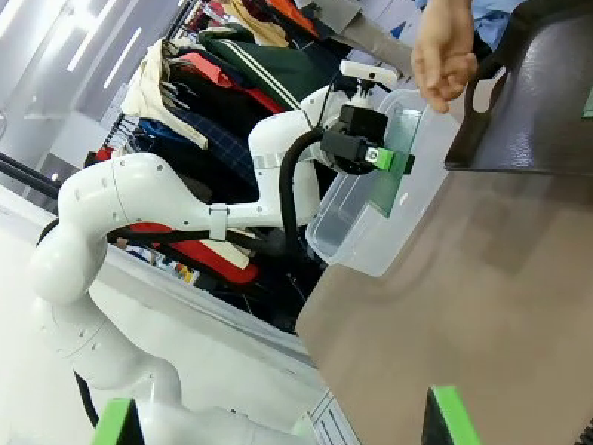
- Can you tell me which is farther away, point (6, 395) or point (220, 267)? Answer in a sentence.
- Ranking point (6, 395) and point (220, 267) by depth, the farther comes out as point (220, 267).
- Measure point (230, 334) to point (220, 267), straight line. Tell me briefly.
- As the crow flies, point (230, 334) to point (220, 267) is 0.31 m.
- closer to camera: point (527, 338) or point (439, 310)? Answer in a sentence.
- When point (527, 338) and point (439, 310) are compared by distance to the camera, the closer is point (527, 338).
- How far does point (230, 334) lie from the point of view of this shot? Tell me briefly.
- The camera is separated from point (230, 334) by 1.93 m.
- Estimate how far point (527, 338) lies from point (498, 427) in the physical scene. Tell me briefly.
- Going straight from point (498, 427) to point (527, 338) covers 0.10 m.
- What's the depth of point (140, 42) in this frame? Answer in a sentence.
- From where the picture was taken, point (140, 42) is about 4.60 m away.
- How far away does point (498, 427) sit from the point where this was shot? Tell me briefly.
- The distance between the lens and point (498, 427) is 0.51 m.
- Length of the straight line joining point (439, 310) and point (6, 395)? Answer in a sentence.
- A string stretched from point (439, 310) to point (6, 395) would measure 1.34 m.
